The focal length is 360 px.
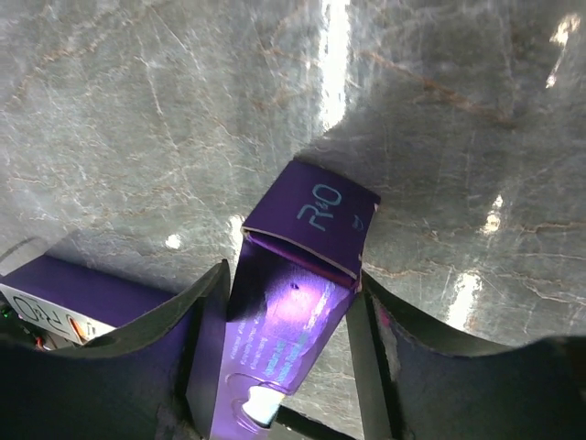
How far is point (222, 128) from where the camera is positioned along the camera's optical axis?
154 millimetres

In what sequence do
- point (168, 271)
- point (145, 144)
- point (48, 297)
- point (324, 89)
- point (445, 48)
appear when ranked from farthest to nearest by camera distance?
point (48, 297) > point (168, 271) > point (145, 144) > point (324, 89) > point (445, 48)

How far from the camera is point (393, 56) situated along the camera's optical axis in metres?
0.110

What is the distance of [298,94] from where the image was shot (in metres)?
0.130

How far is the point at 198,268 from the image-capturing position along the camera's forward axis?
0.725 ft

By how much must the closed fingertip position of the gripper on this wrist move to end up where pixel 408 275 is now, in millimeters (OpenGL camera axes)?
(53, -3, -5)

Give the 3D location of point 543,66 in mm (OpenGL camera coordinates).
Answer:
(68, 42, -95)

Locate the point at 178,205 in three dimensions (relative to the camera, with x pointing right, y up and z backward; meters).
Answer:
(-0.062, 0.008, -0.196)

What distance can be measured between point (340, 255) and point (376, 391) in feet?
0.198

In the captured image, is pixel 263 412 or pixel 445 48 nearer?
pixel 445 48

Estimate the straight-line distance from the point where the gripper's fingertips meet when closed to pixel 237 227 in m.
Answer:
0.048

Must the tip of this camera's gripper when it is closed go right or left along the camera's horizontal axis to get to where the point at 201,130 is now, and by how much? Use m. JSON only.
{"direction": "left", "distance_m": 0.038}

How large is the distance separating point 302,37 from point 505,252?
10.5 centimetres

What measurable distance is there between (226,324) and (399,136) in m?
0.084

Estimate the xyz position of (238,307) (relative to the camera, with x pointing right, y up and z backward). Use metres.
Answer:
(-0.014, -0.023, -0.096)

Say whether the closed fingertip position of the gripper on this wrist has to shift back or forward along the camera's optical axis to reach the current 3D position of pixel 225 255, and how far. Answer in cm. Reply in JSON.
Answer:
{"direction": "forward", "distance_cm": 5.3}

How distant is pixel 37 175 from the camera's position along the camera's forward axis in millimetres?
245

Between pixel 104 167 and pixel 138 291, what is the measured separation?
0.098 metres

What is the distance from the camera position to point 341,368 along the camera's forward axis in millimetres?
81

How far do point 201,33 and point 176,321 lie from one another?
10.5 cm

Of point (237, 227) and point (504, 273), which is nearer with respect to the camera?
point (504, 273)

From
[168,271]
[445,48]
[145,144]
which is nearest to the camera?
[445,48]

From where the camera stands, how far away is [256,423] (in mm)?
160

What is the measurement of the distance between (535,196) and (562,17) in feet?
0.168

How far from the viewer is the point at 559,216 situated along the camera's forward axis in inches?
4.51

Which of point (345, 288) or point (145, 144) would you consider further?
point (145, 144)

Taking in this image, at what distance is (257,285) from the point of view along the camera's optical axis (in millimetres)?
121
